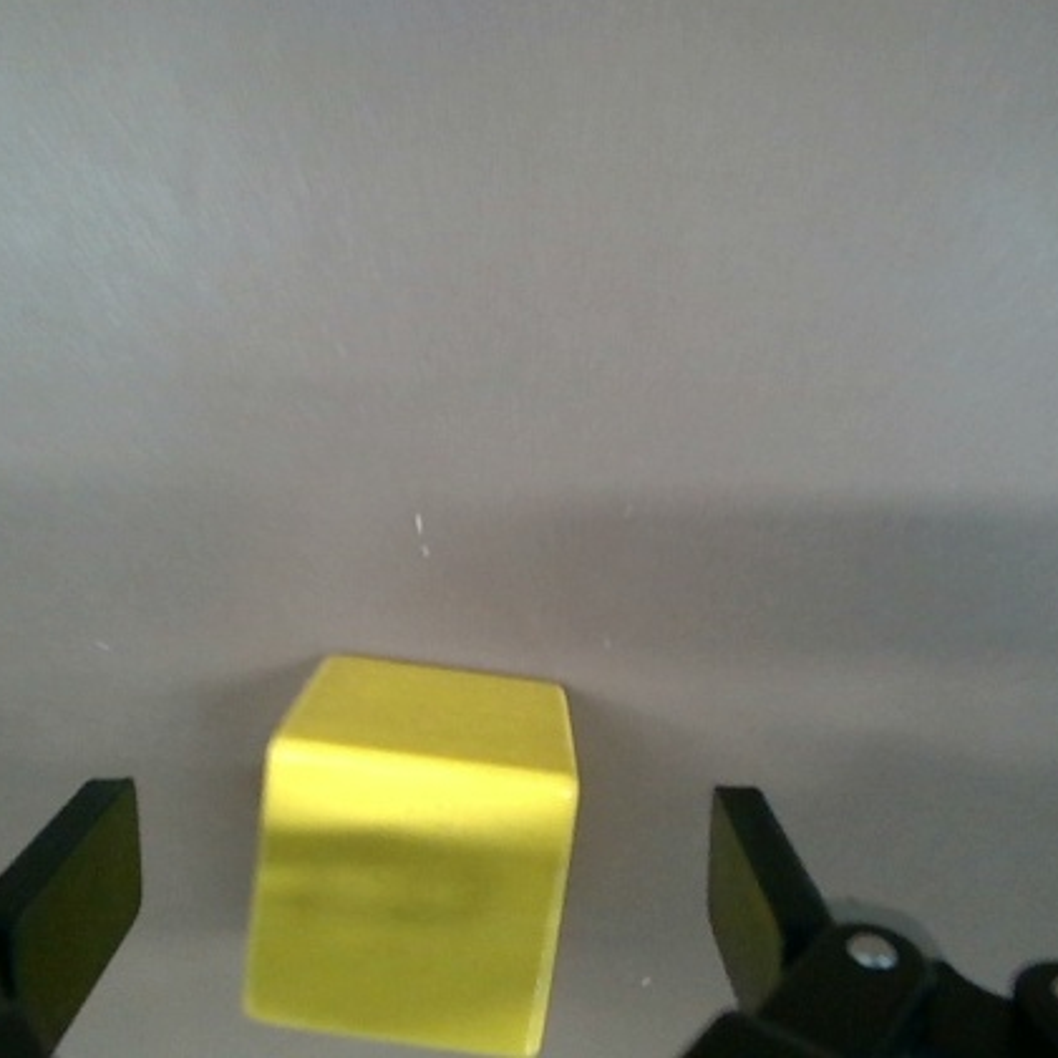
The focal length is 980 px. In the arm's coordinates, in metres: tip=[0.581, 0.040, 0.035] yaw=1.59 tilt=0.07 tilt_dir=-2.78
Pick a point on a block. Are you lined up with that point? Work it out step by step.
Block: pixel (419, 882)
Spot straight below the gripper: (433, 812)
Error right in the picture ≈ -0.002 m
Error up in the picture ≈ -0.007 m
Picture right, in the arm's axes = (cos(yaw), sin(yaw)) = (cos(1.59), sin(1.59)) = (-0.019, 1.000)
Picture up, in the arm's axes = (-sin(yaw), cos(yaw)) = (-1.000, -0.019)
Move = error right × picture right + error up × picture up = -0.002 × (-0.019, 1.000) + (-0.007) × (-1.000, -0.019) = (0.007, -0.002) m
Target = tip + move = (0.581, 0.040) + (0.007, -0.002) = (0.588, 0.038) m
Length of the move = √(0.007² + (-0.002)²) = 0.007 m
Lined up (within 0.02 m)? 0.007 < 0.02, so yes
